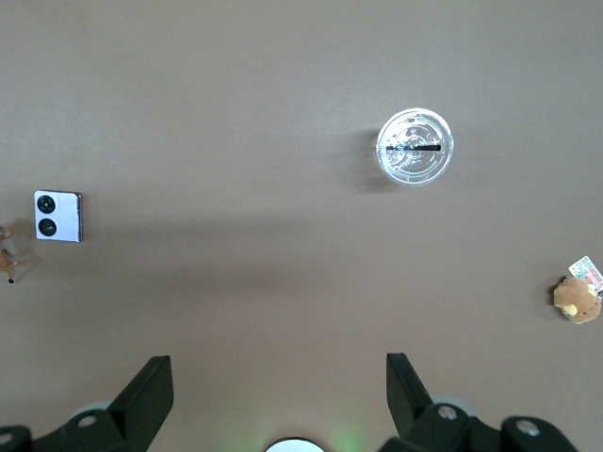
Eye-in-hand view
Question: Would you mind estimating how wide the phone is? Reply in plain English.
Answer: I'd say 8.1 centimeters.

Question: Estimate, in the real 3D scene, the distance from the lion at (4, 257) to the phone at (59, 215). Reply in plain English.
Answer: Best guess: 13.0 centimeters.

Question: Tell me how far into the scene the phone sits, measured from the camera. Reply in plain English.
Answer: Roughly 61.6 centimeters.

